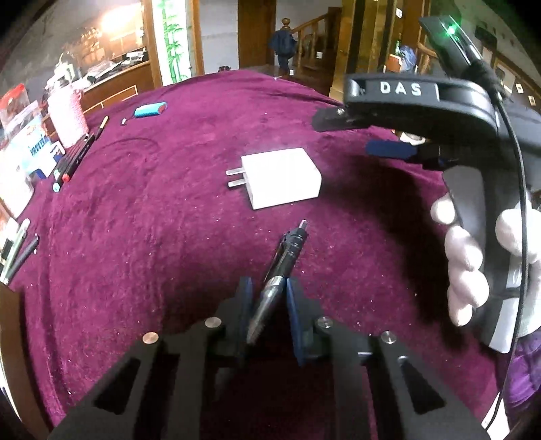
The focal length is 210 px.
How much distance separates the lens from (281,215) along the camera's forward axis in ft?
0.544

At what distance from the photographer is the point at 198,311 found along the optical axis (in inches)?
4.64

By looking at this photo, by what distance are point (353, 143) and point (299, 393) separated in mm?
272

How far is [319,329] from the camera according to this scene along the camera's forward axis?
0.242 ft

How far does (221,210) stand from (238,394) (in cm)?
13.6

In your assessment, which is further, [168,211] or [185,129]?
[185,129]

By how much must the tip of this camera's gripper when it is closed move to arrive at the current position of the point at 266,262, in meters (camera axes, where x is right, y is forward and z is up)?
(-0.001, 0.010, 0.011)

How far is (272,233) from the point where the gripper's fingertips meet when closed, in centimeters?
3.9

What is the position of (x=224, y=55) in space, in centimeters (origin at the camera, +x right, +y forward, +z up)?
(-93.1, 312.8, 356.0)

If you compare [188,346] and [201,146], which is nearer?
[188,346]

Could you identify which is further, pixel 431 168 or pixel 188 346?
pixel 431 168

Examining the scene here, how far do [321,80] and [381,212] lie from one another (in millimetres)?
2986

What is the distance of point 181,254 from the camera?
143 millimetres

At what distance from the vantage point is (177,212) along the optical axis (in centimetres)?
16.7

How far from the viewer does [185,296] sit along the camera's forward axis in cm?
12.3

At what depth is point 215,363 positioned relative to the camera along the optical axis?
65 mm

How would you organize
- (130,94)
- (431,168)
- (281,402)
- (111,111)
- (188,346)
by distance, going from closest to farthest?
(188,346)
(281,402)
(431,168)
(111,111)
(130,94)

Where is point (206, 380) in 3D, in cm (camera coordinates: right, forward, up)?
(-1.9, 4.9, -4.7)

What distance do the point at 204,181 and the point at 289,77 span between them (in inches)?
127.79

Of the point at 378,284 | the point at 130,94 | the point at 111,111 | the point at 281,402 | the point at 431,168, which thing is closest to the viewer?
the point at 281,402

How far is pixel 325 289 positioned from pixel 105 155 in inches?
13.85

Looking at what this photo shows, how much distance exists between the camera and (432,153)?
5.28 inches

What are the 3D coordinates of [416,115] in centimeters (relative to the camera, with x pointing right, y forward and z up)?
(7.5, 7.5, 5.7)

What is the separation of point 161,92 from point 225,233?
524 millimetres

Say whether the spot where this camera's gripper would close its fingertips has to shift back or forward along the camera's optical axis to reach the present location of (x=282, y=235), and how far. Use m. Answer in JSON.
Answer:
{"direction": "forward", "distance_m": 0.023}

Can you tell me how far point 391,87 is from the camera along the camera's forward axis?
7.2 centimetres

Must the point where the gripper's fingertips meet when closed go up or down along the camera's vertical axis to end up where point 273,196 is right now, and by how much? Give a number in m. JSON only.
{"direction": "up", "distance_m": 0.059}
